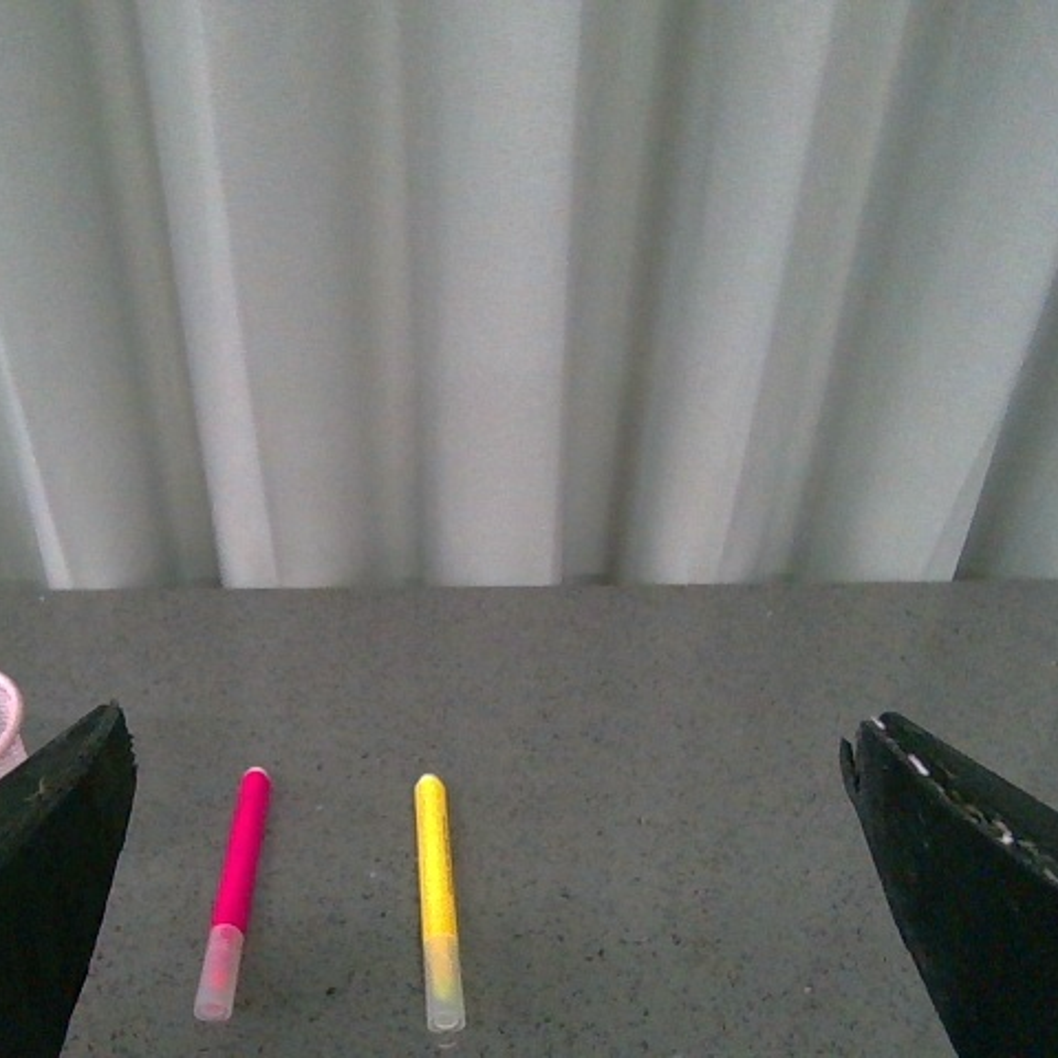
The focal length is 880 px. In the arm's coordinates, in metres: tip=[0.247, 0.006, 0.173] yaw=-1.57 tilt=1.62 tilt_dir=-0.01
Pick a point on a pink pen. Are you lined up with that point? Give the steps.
Pink pen: pixel (232, 880)
Where the gripper would land if lowered vertically: below the image
Error right in the image ≈ -0.095 m
Error up in the image ≈ 0.209 m
Image right, in the arm's axes = (cos(yaw), sin(yaw)) = (cos(-1.57), sin(-1.57)) = (0.001, -1.000)
Image up, in the arm's axes = (-sin(yaw), cos(yaw)) = (1.000, 0.001)
Move = error right × image right + error up × image up = -0.095 × (0.001, -1.000) + 0.209 × (1.000, 0.001) = (0.209, 0.095) m
Goal = tip + move = (0.247, 0.006) + (0.209, 0.095) = (0.456, 0.101) m
Distance to move = √(0.209² + 0.095²) = 0.230 m
Lined up (within 0.02 m)? 0.230 ≥ 0.02, so no
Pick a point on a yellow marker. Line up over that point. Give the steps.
Yellow marker: pixel (437, 893)
Where the gripper would land if lowered vertically: below the image
Error right in the image ≈ -0.001 m
Error up in the image ≈ 0.201 m
Image right, in the arm's axes = (cos(yaw), sin(yaw)) = (cos(-1.57), sin(-1.57)) = (0.001, -1.000)
Image up, in the arm's axes = (-sin(yaw), cos(yaw)) = (1.000, 0.001)
Move = error right × image right + error up × image up = -0.001 × (0.001, -1.000) + 0.201 × (1.000, 0.001) = (0.201, 0.001) m
Goal = tip + move = (0.247, 0.006) + (0.201, 0.001) = (0.448, 0.007) m
Distance to move = √(0.201² + 0.001²) = 0.201 m
Lined up before the move (within 0.02 m)? 0.201 ≥ 0.02, so no
